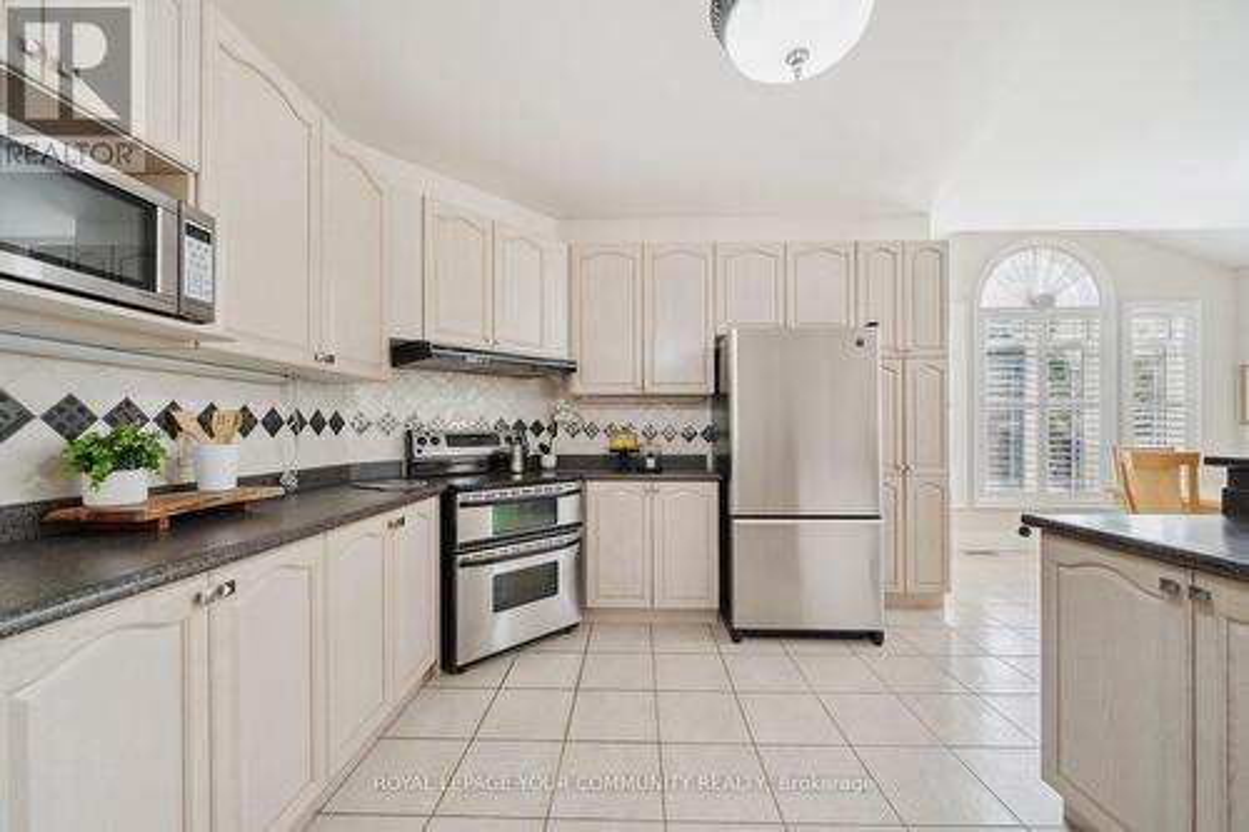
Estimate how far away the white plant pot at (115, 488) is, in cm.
130.6
